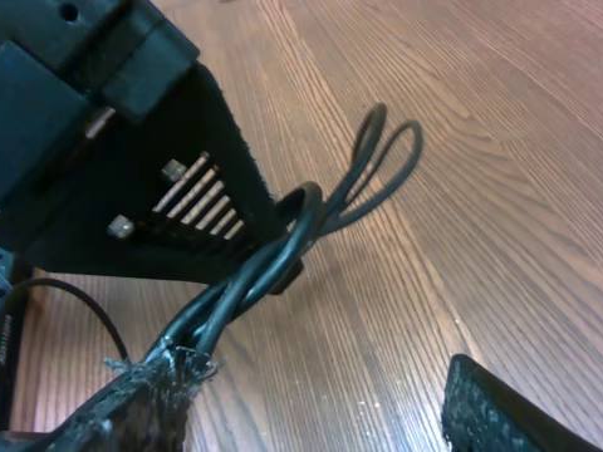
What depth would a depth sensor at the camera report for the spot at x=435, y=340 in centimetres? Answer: 30.4 centimetres
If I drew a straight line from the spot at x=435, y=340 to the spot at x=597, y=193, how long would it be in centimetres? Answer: 20.1 centimetres
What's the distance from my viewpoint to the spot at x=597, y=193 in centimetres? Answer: 34.4 centimetres
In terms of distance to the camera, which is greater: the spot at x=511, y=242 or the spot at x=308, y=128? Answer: the spot at x=308, y=128
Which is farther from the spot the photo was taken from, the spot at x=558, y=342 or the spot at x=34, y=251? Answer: the spot at x=558, y=342
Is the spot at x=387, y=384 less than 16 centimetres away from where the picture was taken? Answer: no
